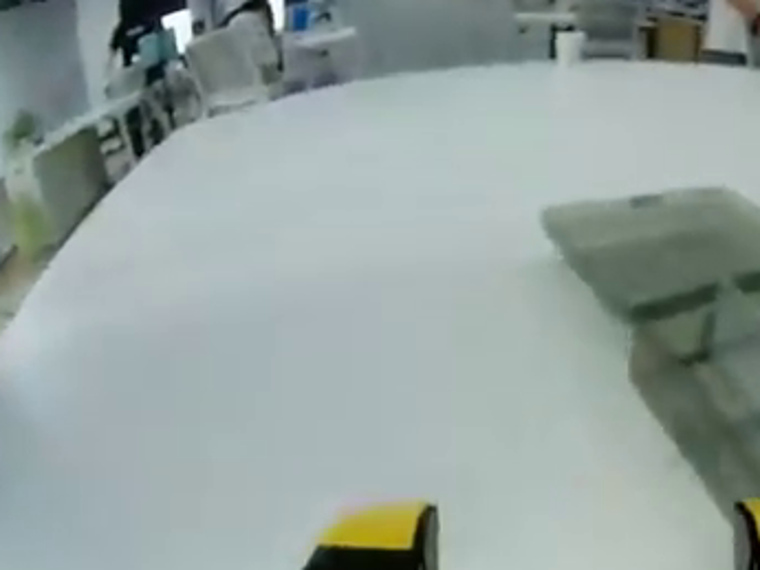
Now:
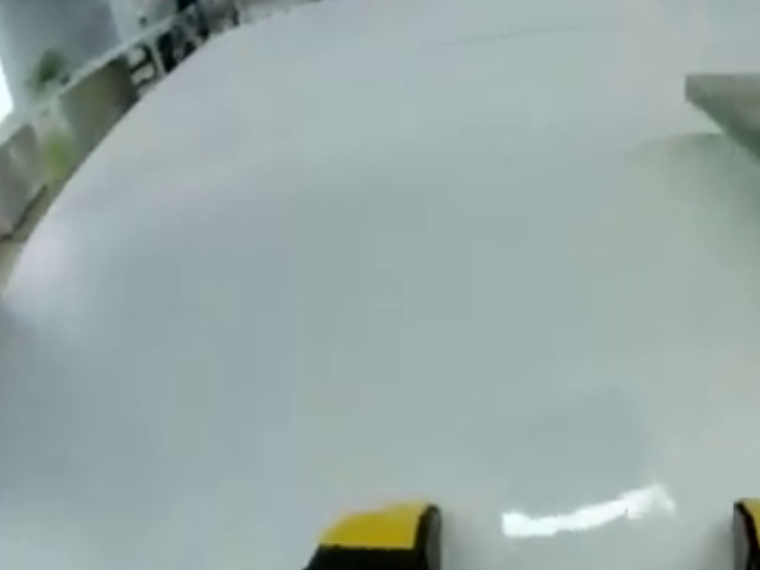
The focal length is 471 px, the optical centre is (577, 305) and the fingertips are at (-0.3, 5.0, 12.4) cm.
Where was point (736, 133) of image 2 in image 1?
[574, 263]
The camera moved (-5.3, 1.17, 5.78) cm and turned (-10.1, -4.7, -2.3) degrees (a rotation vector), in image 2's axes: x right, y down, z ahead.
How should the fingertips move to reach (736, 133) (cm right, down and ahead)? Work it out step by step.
In image 1: (574, 263)
Lens distortion: too large to triangulate
Depth ≈ 21.1 cm
Right of the camera ≈ 7.8 cm
Down from the camera ≈ -8.5 cm
From the fingertips = (right, down, depth) - fingertips = (7.8, -8.5, 21.1) - (-0.3, 5.0, 12.4) = (8.1, -13.5, 8.7) cm
If I closed now, would that point be between the fingertips? no
